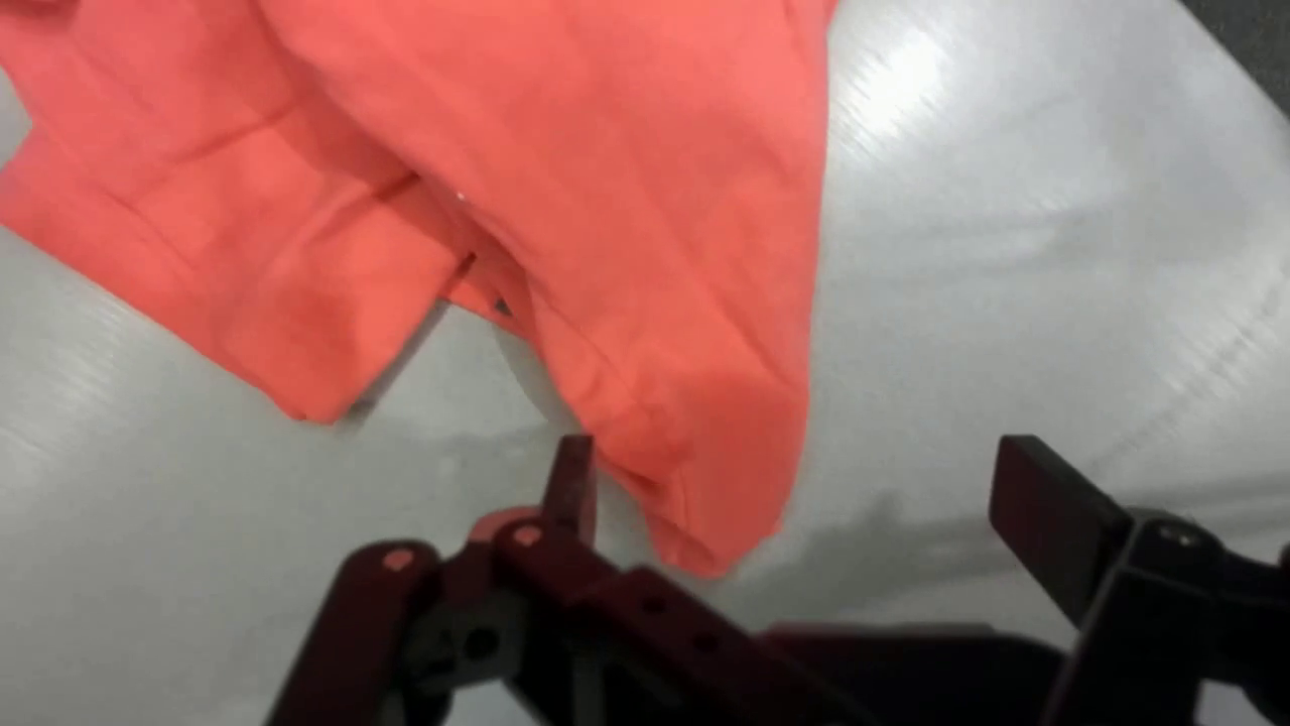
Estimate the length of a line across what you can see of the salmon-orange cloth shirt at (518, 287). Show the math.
Actual span ~ 25.4 cm
Edges: (104, 287), (812, 287)
Span in pixels = 812 - 104 = 708 px
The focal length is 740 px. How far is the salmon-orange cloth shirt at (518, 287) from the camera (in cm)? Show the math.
Distance from the camera = focal length * actual span / span in pixels = 740 * 25.4 / 708 = 26.5 cm
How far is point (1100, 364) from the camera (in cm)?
32.7
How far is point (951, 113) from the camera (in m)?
0.295
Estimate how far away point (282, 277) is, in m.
0.260
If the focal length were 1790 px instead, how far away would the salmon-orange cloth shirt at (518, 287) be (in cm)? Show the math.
Distance from the camera = focal length * actual span / span in pixels = 1790 * 25.4 / 708 = 64.2 cm
